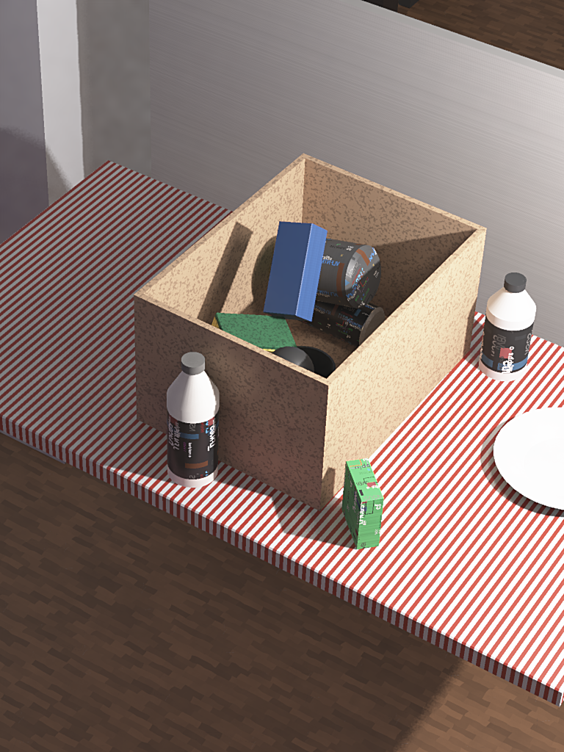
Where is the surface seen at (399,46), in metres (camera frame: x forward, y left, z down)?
(2.681, -0.172, -0.485)

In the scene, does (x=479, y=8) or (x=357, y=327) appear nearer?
(x=357, y=327)

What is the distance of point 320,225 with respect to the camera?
265.8 centimetres

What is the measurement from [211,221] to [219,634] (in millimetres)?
891

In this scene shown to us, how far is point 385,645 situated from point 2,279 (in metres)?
1.095

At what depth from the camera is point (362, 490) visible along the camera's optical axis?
7.511 ft

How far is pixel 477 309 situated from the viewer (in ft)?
9.472

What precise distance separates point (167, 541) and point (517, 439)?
3.992 ft

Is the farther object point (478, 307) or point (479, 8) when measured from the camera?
point (479, 8)

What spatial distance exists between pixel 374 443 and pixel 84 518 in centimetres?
125.3

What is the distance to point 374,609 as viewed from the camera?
7.488ft

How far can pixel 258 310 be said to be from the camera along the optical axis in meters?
2.673

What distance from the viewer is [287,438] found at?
2.338 metres

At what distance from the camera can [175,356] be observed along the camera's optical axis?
237.8 cm

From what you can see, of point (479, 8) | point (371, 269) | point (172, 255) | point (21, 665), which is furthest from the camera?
point (479, 8)

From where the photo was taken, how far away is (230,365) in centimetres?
232.3

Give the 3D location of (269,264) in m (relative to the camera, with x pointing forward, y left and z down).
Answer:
(2.642, 0.018, -0.162)
